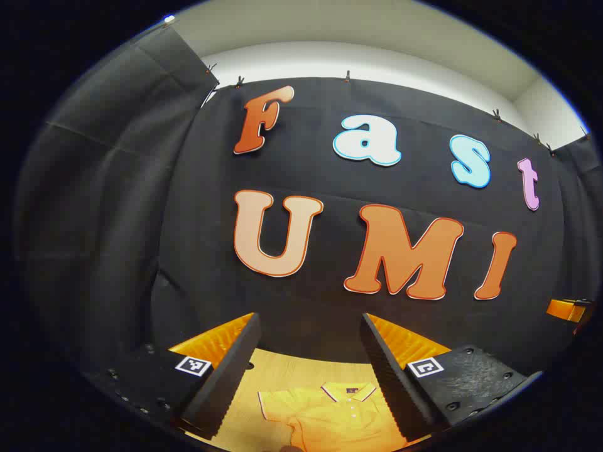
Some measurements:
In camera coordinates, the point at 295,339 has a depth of 0.675 m.
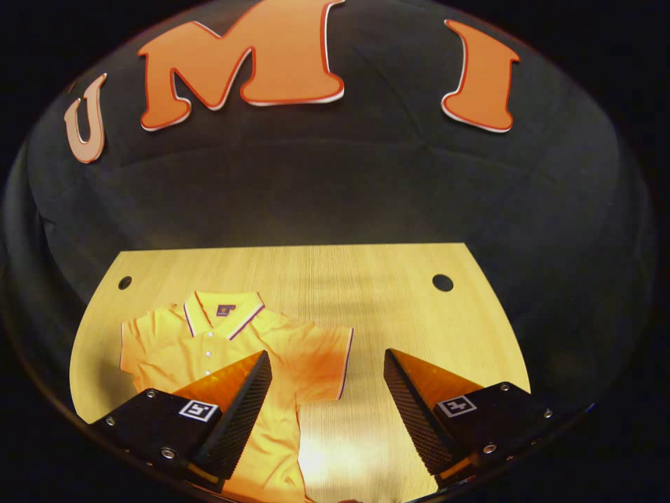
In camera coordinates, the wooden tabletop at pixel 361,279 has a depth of 0.479 m.
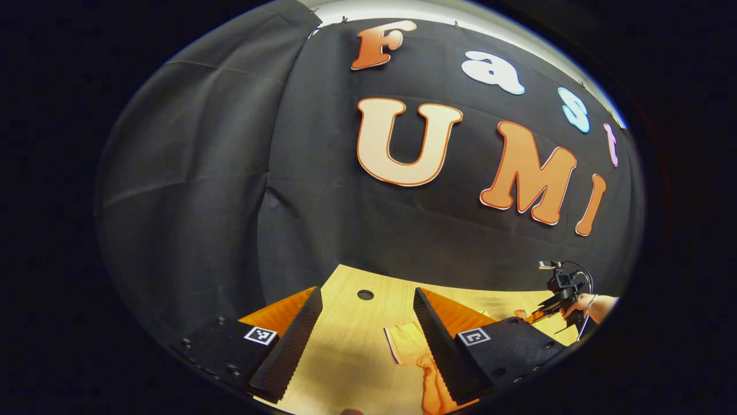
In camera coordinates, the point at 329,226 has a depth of 0.678 m.
